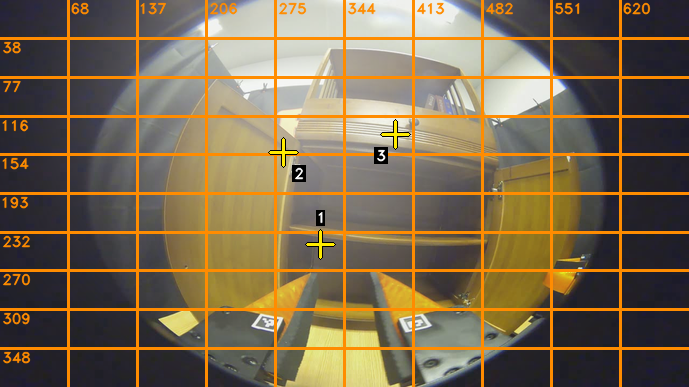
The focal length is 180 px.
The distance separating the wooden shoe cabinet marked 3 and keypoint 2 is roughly 266 millimetres.
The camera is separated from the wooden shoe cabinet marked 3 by 372 millimetres.
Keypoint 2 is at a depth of 363 millimetres.
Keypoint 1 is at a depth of 701 millimetres.
